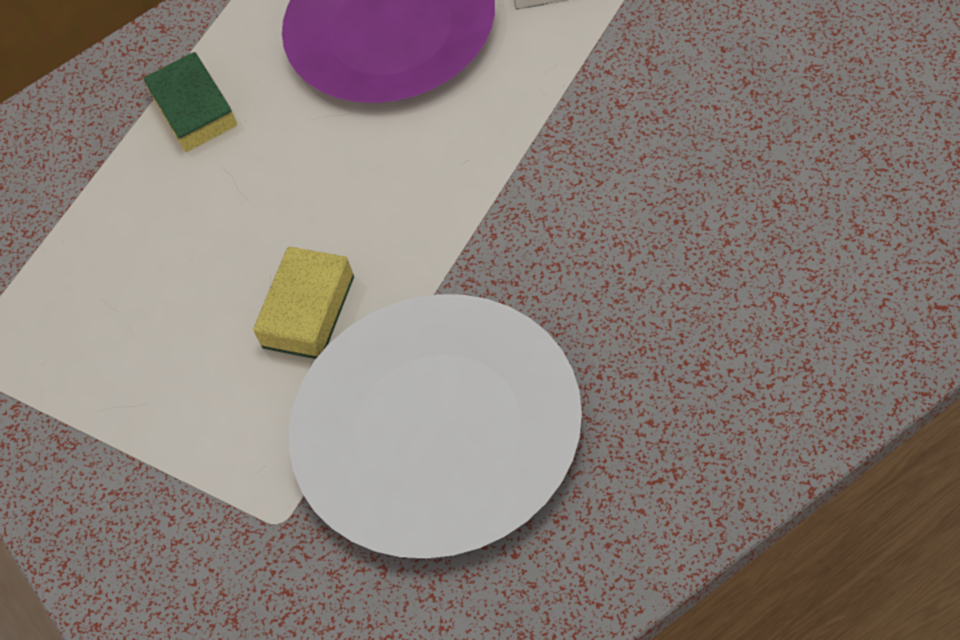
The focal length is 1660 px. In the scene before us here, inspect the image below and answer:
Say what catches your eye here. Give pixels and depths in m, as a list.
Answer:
- sponge (304, 302): 1.573 m

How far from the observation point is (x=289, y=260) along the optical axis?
1.601 metres

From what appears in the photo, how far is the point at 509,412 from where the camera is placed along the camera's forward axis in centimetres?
151.6

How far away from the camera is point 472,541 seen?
4.718ft

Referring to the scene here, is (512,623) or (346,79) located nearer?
(512,623)

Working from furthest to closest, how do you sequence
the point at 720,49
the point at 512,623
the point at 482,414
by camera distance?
the point at 720,49 > the point at 482,414 > the point at 512,623

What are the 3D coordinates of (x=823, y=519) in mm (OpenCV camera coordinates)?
(483, 281, 2342)

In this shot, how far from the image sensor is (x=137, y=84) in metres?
1.797

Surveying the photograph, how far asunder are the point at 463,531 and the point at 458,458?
0.078 metres

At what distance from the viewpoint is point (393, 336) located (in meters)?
1.566

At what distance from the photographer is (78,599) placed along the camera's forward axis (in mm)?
1487

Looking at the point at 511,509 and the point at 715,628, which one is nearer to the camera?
the point at 511,509

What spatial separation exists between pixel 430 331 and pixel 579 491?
21.6 cm

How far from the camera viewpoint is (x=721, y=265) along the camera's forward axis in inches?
61.84

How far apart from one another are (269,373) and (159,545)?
19.3 cm

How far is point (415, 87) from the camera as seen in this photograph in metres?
1.715

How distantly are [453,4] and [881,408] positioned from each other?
64.5 cm

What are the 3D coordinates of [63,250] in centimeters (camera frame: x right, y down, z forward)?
(-42.3, -7.1, 169.2)
